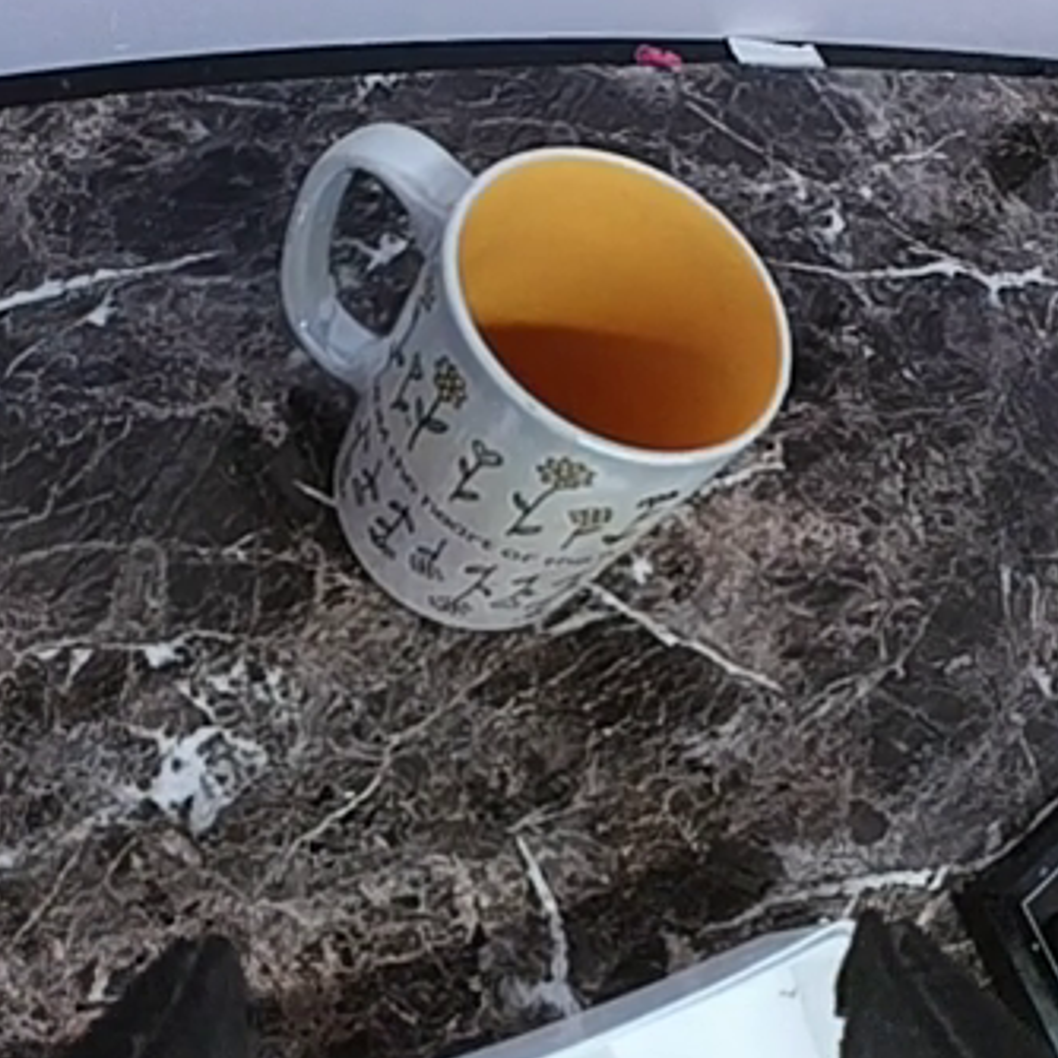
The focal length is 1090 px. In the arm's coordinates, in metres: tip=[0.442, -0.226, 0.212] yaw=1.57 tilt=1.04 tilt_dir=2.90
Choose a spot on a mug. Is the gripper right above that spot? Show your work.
Mug: at (581, 359)
Going straight down, the gripper lands at: (259, 1010)
Gap right in the image ≈ 0.068 m
Gap up in the image ≈ 0.177 m
Image right, in the arm's axes = (cos(yaw), sin(yaw)) = (cos(1.57), sin(1.57)) = (0.001, 1.000)
Image up, in the arm's axes = (-sin(yaw), cos(yaw)) = (-1.000, 0.001)
Move = gap right * image right + gap up * image up = 0.068 * (0.001, 1.000) + 0.177 * (-1.000, 0.001) = (-0.177, 0.068) m
Target = tip + move = (0.442, -0.226) + (-0.177, 0.068) = (0.265, -0.158) m
Distance to move = sqrt((-0.177)^2 + 0.068^2) = 0.190 m
Lined up (within 0.02 m)? 0.190 >= 0.02, so no
